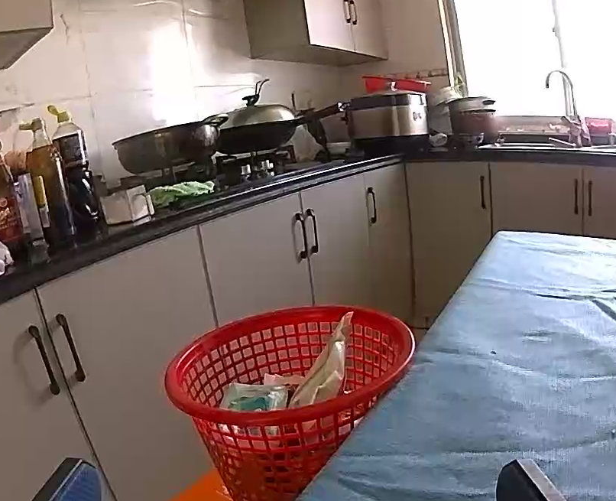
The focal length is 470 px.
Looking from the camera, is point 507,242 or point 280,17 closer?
point 507,242

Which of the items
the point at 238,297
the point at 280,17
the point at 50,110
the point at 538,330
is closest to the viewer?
the point at 538,330

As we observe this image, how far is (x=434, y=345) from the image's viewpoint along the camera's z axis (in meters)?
0.363

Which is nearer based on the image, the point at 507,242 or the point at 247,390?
the point at 247,390

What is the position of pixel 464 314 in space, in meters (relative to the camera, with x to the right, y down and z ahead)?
(0.146, 0.057, 0.418)

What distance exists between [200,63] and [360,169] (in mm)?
738

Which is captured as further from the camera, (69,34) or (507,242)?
(69,34)

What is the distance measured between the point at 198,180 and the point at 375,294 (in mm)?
799

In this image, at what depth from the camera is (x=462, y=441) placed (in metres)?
0.246

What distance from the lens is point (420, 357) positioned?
345 mm

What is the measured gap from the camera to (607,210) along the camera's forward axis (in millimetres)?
1463

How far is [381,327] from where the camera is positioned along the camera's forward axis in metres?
0.418

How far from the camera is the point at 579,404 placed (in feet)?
0.858

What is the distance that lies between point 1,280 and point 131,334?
0.945ft

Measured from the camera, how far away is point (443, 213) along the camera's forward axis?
184.8cm

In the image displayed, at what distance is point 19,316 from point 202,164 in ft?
2.362

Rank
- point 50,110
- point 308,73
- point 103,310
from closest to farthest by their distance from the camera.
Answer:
point 103,310 → point 50,110 → point 308,73

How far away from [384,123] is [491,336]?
63.56 inches

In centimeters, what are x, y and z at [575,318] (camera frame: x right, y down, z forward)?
(25.2, 5.5, 38.8)

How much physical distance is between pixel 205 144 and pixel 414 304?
122.8 cm

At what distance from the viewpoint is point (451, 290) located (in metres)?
1.914

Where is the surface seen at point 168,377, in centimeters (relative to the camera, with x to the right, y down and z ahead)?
(-11.4, 10.1, 36.1)

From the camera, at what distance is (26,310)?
0.658m
